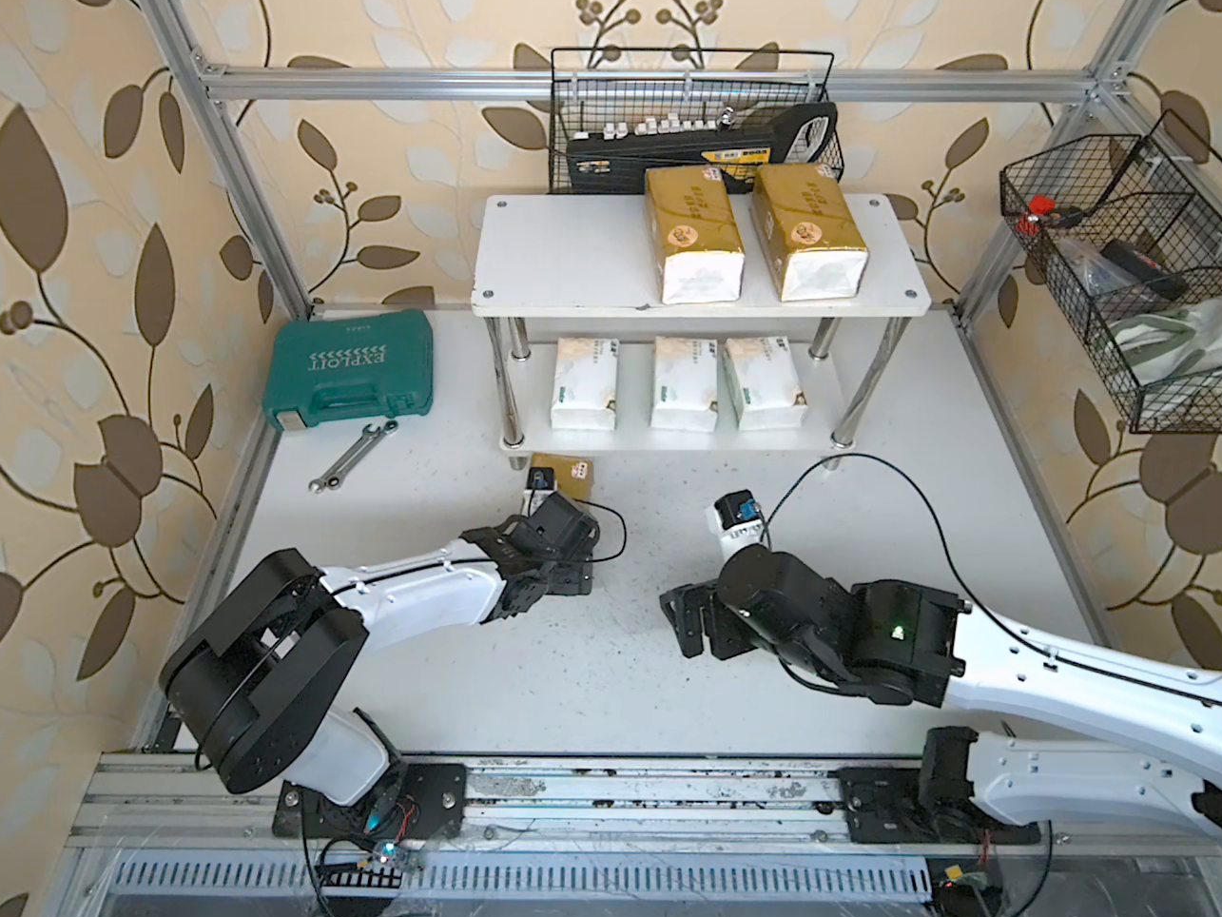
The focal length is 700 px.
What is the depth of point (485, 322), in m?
0.786
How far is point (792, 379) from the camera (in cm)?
98.1
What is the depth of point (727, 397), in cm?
102.7
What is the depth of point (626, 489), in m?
1.012
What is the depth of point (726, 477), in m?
1.025
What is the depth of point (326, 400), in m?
1.076
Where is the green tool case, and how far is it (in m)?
(377, 365), 1.088 m
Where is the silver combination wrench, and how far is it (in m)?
(330, 480), 1.011 m
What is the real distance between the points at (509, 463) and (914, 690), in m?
0.638
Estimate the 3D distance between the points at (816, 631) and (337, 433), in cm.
78.9
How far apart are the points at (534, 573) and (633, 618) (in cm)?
27.3
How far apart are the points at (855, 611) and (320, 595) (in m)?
0.400
